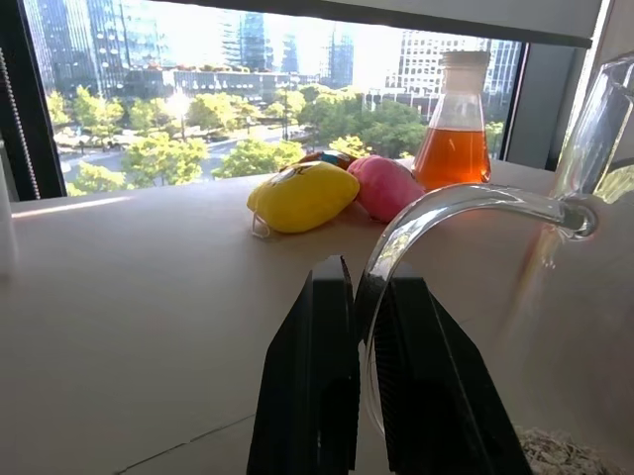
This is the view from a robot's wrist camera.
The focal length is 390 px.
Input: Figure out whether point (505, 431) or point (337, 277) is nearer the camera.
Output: The nearer to the camera, of point (337, 277) and point (505, 431), is point (505, 431).
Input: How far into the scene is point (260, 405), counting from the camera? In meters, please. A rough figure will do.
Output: The z-distance from the camera to point (260, 405) is 0.06m.
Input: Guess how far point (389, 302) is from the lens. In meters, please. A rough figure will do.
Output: Point (389, 302) has a depth from the camera of 0.08m.
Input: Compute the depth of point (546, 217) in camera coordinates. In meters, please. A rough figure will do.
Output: Looking through the camera, point (546, 217) is about 0.09m away.
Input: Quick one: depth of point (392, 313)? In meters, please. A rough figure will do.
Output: Measured from the camera, point (392, 313) is 0.07m away.
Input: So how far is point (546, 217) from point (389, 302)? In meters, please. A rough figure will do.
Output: The real-world distance between point (546, 217) and point (389, 302) is approximately 0.04m.
